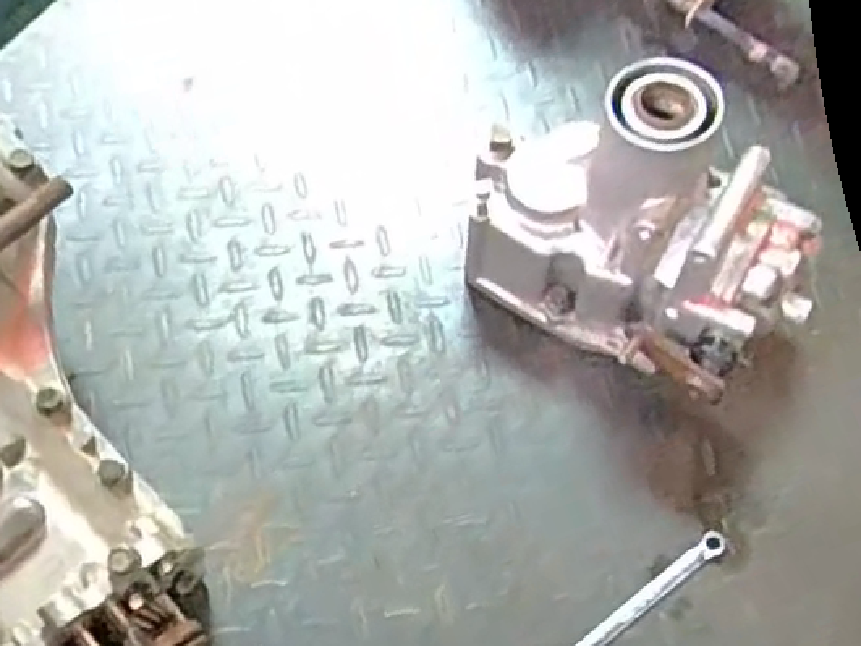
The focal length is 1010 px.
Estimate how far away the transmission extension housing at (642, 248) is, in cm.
64.5
